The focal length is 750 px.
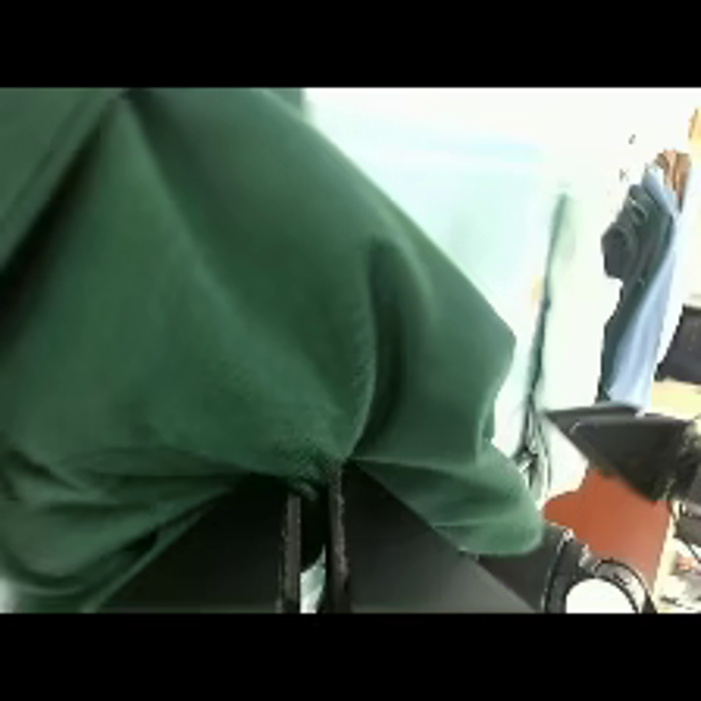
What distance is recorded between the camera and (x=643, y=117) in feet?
2.854

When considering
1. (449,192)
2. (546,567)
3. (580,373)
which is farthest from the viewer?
(580,373)

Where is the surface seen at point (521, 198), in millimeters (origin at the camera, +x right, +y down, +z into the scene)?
(144, -121, 556)

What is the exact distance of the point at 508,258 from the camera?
0.567 metres

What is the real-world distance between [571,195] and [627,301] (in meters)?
0.399

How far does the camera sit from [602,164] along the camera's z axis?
0.759 m

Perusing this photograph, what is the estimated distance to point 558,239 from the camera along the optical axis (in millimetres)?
683

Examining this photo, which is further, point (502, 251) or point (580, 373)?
point (580, 373)

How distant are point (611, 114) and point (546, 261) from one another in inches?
7.73

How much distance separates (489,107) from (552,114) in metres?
0.136

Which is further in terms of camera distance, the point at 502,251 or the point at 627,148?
the point at 627,148

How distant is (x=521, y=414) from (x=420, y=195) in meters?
0.385

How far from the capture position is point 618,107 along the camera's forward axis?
75.6 cm

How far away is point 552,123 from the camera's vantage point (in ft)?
1.906

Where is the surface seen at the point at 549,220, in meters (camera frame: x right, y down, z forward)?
(0.190, -0.122, 0.642)

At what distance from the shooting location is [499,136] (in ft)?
1.597

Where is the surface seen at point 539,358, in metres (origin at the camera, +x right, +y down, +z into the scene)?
(0.208, -0.004, 0.734)

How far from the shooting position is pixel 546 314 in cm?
70.8

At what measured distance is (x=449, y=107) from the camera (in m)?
0.413

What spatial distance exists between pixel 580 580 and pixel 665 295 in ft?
1.867

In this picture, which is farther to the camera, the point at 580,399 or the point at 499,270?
the point at 580,399

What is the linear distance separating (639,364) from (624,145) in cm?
33.9

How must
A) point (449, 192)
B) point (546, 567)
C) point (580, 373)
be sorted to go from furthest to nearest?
1. point (580, 373)
2. point (546, 567)
3. point (449, 192)
